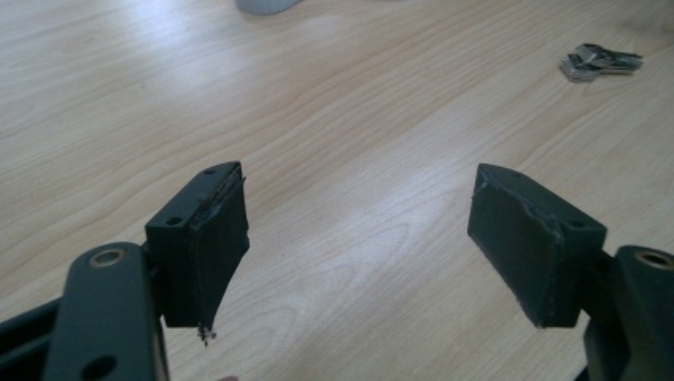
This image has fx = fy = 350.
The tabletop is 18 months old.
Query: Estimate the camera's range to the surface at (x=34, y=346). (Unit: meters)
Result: About 0.058 m.
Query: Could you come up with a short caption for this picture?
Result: Open gripper above a tabletop
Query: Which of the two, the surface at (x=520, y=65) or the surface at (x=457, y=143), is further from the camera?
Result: The surface at (x=520, y=65).
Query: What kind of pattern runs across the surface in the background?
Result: Wood grain
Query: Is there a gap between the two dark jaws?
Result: Yes, the jaws are held wide apart.
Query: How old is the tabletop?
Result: 18 months
